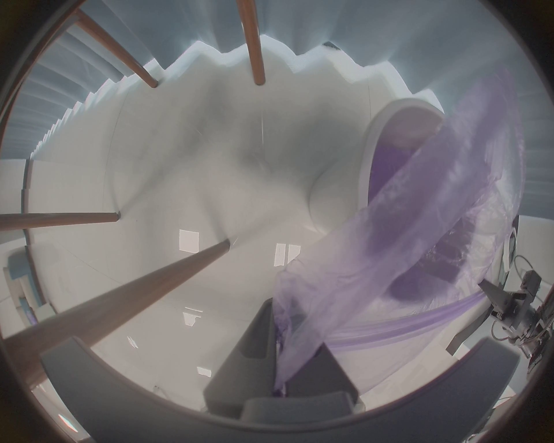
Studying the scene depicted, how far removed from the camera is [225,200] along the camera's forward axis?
330mm

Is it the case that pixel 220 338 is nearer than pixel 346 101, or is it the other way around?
pixel 346 101

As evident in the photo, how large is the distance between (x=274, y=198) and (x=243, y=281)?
0.709ft

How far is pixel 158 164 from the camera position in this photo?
31.5 centimetres

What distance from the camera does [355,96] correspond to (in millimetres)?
307

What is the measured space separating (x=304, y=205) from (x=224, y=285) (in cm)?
28.1

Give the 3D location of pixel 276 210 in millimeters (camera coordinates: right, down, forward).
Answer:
(-2, -26, 336)

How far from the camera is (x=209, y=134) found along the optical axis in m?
0.312

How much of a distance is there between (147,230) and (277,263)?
1.203 feet

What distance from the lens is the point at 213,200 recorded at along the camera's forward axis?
12.98 inches

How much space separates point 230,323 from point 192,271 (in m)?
0.296

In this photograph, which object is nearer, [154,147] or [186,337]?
[154,147]

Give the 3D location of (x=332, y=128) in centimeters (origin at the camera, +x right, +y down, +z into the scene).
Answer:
(13.6, -23.0, 31.8)

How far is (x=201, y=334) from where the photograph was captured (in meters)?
0.367

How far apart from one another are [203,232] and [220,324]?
0.891 feet

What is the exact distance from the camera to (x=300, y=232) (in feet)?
1.125

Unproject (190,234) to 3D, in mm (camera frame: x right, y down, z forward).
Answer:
(-212, 30, 337)

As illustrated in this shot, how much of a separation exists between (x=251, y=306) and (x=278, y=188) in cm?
30.7

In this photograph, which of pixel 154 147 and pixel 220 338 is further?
pixel 220 338

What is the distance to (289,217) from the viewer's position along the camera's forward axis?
339 mm

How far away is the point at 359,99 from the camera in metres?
0.308
